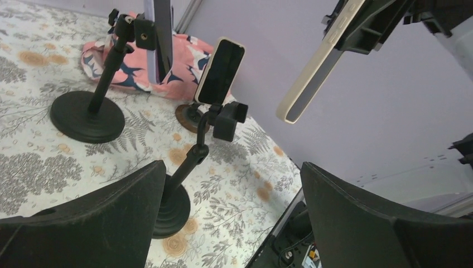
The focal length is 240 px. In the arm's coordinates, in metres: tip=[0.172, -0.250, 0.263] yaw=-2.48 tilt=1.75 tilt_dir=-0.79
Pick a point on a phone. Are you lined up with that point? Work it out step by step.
Phone: pixel (221, 70)
Where the gripper would land if it went straight down: below the image
Error right in the image ≈ 0.029 m
Error up in the image ≈ 0.397 m
Image right, in the arm's axes = (cos(yaw), sin(yaw)) = (cos(-2.48), sin(-2.48)) = (-0.789, -0.614)
Image up, in the arm's axes = (-sin(yaw), cos(yaw)) = (0.614, -0.789)
Move = error right * image right + error up * image up = 0.029 * (-0.789, -0.614) + 0.397 * (0.614, -0.789) = (0.221, -0.331) m
Target = tip + move = (0.172, -0.250) + (0.221, -0.331) = (0.393, -0.581) m
Distance to move = sqrt(0.221^2 + (-0.331)^2) = 0.398 m
Lined up (within 0.02 m)? 0.398 >= 0.02, so no
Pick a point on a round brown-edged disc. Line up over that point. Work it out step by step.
Round brown-edged disc: pixel (189, 123)
Where the gripper would land if it went straight down: below the image
Error right in the image ≈ 0.033 m
Error up in the image ≈ 0.362 m
Image right, in the arm's axes = (cos(yaw), sin(yaw)) = (cos(-2.48), sin(-2.48)) = (-0.789, -0.614)
Image up, in the arm's axes = (-sin(yaw), cos(yaw)) = (0.614, -0.789)
Move = error right * image right + error up * image up = 0.033 * (-0.789, -0.614) + 0.362 * (0.614, -0.789) = (0.196, -0.306) m
Target = tip + move = (0.172, -0.250) + (0.196, -0.306) = (0.368, -0.556) m
Distance to move = sqrt(0.196^2 + (-0.306)^2) = 0.363 m
Lined up to begin with (within 0.02 m)? 0.363 >= 0.02, so no
